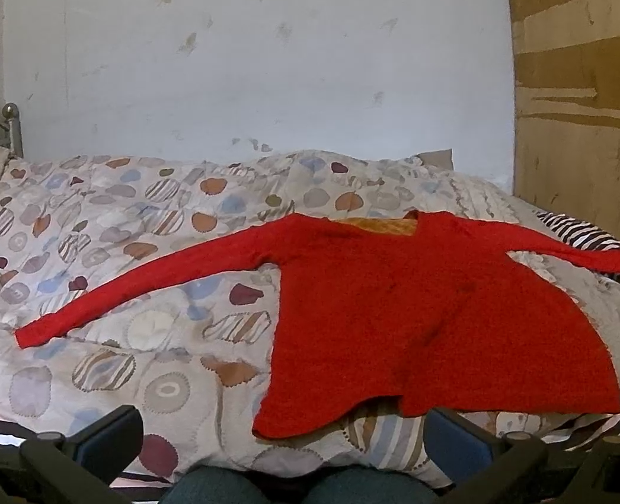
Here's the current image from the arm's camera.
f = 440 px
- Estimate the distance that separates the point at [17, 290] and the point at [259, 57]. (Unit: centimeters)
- 140.4 cm
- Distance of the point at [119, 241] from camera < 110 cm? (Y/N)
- Y
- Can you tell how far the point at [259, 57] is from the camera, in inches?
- 67.9 in
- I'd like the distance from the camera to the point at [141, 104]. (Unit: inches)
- 69.8 in
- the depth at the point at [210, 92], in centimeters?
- 176.6 cm
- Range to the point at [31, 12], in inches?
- 63.4 in
